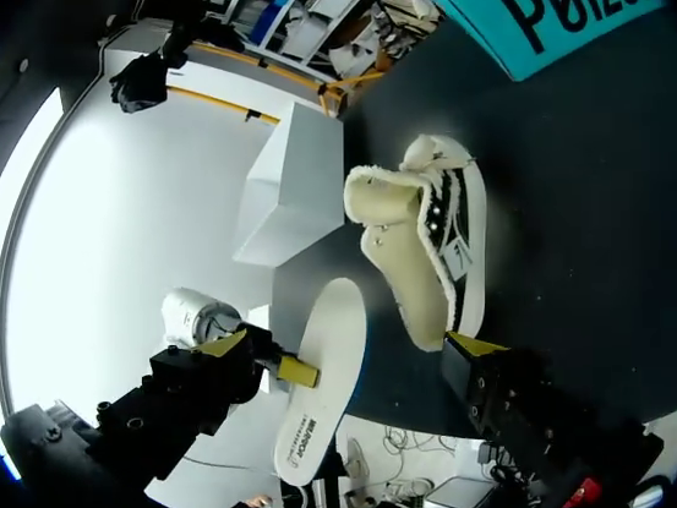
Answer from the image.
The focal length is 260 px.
- Is the point at 506,146 less than 17 cm away from where the picture was taken? Answer in JSON.
- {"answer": false}
- Depth estimate for the point at 531,143, please. In cm, please. No need to be exact. Answer in JSON.
- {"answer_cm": 21}
- What is the distance between the camera and the point at 511,156 (cm)? No need to be exact. Answer in JSON.
- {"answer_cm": 23}
- Next, the distance between the point at 531,143 and the point at 501,164. In cm, please. No need to be exact. Answer in JSON.
- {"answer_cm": 5}
- Check if the point at 338,194 is closer to camera than the point at 453,278. Answer in JSON.
- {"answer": false}
- what depth is the point at 501,164 at
In cm, please. No need to be exact. Answer in JSON.
- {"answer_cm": 24}
- From this vantage point, how far off is the point at 299,403 (cm)? No need to be exact. Answer in JSON.
- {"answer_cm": 24}
